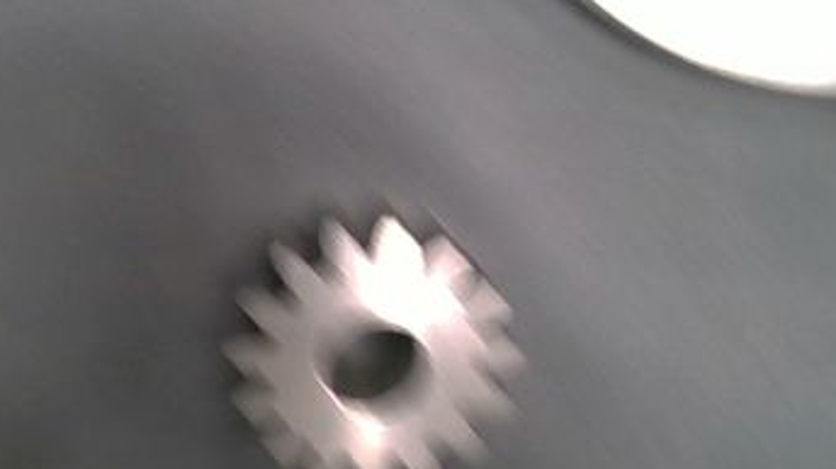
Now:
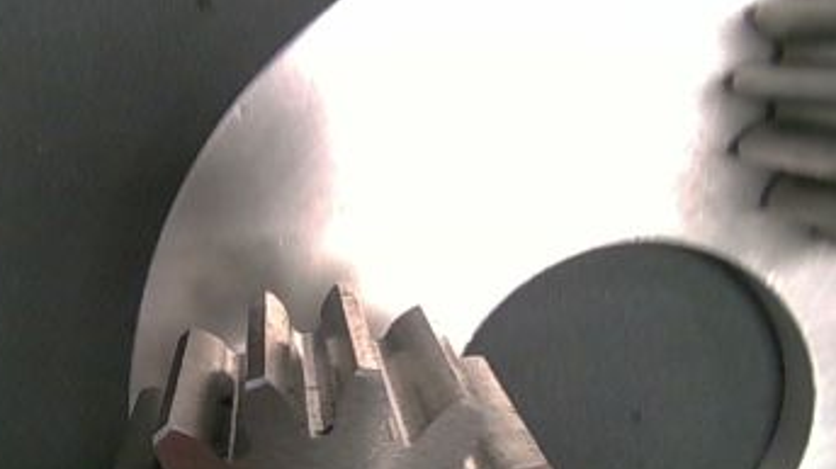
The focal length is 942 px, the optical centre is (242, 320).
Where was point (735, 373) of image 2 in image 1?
out of view
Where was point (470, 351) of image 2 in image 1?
out of view
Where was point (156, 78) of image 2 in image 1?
out of view
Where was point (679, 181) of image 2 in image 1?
out of view
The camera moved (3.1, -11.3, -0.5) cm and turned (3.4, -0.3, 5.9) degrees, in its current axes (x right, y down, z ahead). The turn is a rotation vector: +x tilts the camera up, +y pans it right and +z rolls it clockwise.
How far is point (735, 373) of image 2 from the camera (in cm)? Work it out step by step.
Match in image 1: out of view, so can't triangulate
Depth ≈ 13.3 cm
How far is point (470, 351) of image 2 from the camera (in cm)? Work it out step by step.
Match in image 1: out of view, so can't triangulate
Depth ≈ 13.1 cm
